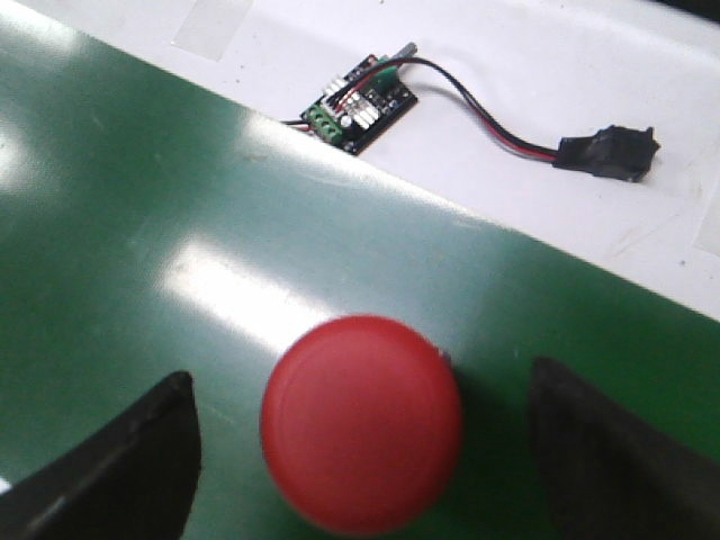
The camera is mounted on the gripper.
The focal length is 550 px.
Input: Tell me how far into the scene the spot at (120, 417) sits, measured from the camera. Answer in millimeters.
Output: 93 millimeters.
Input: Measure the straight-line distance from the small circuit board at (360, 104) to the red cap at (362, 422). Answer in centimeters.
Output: 19.6 centimeters.
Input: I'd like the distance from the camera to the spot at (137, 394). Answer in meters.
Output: 0.183 meters.
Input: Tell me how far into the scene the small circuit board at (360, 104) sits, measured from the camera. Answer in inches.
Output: 10.6 inches.
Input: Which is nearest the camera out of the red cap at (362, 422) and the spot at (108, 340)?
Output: The red cap at (362, 422).
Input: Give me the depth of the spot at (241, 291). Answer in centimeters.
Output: 18.8 centimeters.
